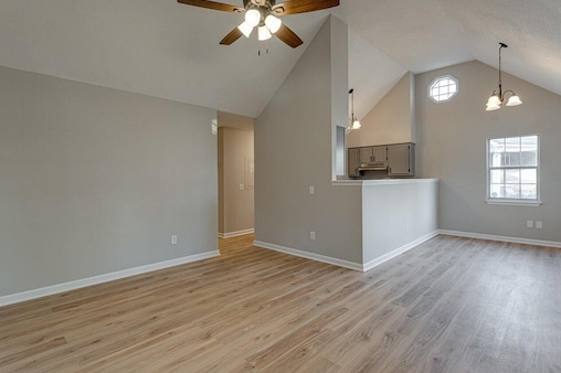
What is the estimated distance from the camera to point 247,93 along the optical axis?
195 inches

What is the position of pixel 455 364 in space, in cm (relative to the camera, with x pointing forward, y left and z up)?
(212, -120, -123)

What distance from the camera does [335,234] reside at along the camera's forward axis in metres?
4.42

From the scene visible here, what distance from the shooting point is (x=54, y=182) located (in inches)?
130

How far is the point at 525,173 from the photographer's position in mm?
5898

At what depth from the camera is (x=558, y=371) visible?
2.07 metres

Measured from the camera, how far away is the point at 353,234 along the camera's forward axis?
419cm

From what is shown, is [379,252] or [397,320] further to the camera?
[379,252]

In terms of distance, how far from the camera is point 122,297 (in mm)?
3205

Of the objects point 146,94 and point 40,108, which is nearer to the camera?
point 40,108

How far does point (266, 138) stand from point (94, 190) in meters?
2.97

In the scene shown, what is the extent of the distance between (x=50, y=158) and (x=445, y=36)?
624cm

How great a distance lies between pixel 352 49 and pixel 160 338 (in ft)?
16.9

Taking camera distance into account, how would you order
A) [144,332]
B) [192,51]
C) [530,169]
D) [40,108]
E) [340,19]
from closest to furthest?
[144,332], [40,108], [192,51], [340,19], [530,169]

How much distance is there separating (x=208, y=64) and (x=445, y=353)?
4.16 metres

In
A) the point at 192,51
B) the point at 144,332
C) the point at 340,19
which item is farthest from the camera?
the point at 340,19

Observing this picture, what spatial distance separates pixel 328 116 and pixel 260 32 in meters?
2.15

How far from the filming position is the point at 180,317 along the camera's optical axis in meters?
2.77

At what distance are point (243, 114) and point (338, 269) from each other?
312cm

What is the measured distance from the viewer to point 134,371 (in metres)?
1.99

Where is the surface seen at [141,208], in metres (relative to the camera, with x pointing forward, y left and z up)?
(4.04, 1.97, -0.30)

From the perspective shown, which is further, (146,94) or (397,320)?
(146,94)

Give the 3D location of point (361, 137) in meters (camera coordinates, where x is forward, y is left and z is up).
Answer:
(7.53, -2.05, 1.27)
